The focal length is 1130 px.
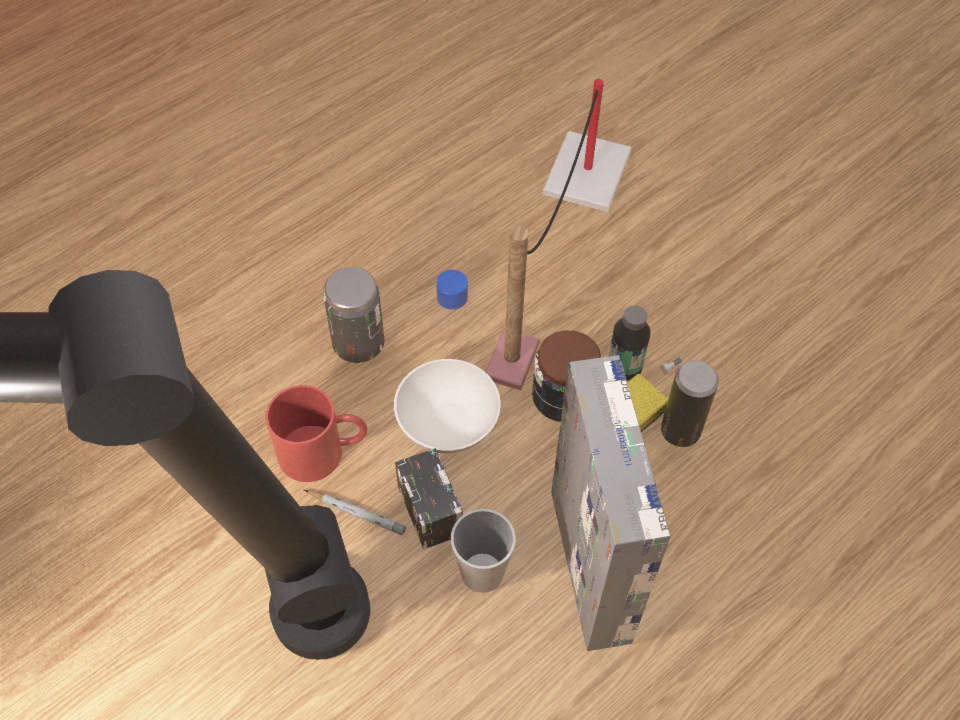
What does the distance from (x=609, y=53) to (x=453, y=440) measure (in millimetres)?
777

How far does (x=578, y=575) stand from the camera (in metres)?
1.30

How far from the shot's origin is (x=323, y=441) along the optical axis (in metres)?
1.37

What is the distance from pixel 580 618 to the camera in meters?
1.33

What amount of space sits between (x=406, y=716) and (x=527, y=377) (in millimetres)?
476

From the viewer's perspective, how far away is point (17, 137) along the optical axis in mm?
1756

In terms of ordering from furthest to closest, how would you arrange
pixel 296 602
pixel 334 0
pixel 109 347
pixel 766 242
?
pixel 334 0 → pixel 766 242 → pixel 296 602 → pixel 109 347

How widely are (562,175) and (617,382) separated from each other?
0.62 metres

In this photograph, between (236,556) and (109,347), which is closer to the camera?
(109,347)

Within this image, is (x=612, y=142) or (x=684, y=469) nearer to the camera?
(x=684, y=469)

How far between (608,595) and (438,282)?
56.0 cm

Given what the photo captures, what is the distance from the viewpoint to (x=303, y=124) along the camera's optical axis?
1.77 m

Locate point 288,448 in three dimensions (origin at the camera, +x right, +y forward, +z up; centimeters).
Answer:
(-23.1, 136.2, -10.7)

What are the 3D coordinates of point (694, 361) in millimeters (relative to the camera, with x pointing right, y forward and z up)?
(262, 1377, -2)

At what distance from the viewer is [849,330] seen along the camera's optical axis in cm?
156.7

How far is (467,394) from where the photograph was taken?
58.80 inches

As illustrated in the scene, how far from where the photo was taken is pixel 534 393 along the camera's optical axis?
58.06 inches

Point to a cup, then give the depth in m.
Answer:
(482, 548), 1.367 m

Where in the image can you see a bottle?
(631, 340)
